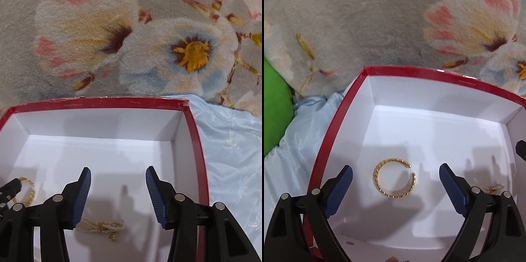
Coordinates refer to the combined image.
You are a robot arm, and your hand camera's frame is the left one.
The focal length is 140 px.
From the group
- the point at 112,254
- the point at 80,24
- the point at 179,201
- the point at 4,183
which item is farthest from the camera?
the point at 4,183

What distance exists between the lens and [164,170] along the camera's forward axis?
0.21 meters

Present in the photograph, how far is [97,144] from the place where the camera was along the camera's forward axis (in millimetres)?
240

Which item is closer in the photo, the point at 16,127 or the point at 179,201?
the point at 179,201

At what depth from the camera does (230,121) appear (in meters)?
0.25

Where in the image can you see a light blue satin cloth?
(250,165)

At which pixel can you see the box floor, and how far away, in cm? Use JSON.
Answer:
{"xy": [102, 158], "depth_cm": 22.6}

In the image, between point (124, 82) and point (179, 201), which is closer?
point (179, 201)

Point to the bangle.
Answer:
[28, 191]

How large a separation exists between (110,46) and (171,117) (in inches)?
5.39

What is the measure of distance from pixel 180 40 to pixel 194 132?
13.8cm

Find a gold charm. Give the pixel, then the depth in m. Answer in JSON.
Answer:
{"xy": [112, 237], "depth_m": 0.144}

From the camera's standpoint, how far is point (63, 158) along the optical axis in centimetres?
22.8

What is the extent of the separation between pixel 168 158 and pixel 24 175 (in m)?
0.26

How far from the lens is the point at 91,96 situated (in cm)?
26.5

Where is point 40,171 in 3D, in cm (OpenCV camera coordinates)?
(-16.2, 7.3, 21.2)

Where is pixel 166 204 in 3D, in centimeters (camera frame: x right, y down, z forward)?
(2.1, 4.2, 7.1)

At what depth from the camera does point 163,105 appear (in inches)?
7.22

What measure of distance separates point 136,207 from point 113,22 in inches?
10.09

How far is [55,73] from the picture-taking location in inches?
8.43

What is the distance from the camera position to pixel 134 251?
13.1 centimetres
